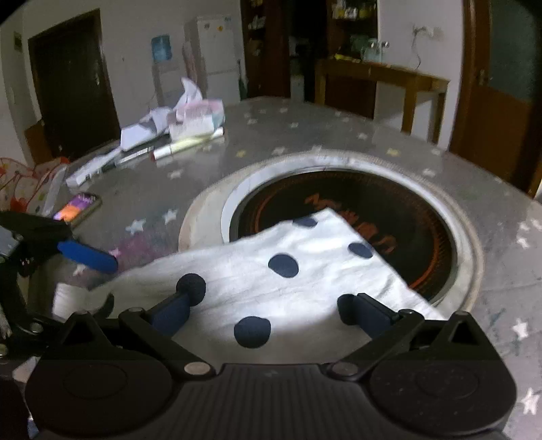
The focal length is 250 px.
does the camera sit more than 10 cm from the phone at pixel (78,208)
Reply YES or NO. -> YES
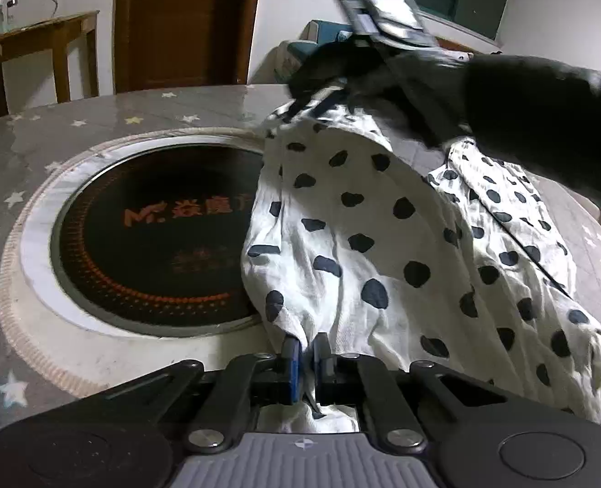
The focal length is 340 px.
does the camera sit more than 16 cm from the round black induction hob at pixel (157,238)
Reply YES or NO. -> YES
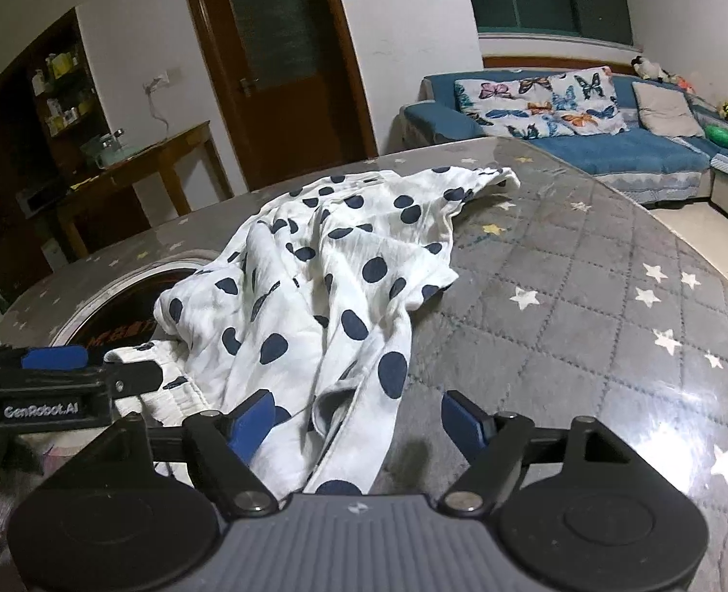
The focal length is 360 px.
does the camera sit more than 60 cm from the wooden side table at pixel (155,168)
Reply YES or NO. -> YES
